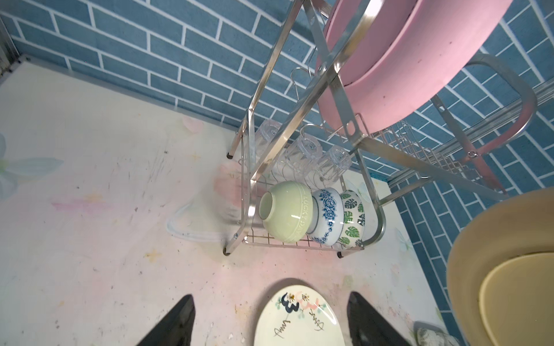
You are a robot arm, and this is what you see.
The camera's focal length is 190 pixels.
Hey, quick one: is the leaf-print bowl at 353,218 or the pale green bowl at 285,211 farther from the gripper's fingertips?
leaf-print bowl

Hey, if someone wanted to slide the blue-flowered bowl at 327,215 so it lines up with the gripper, would they push it right or left in the photo?
left

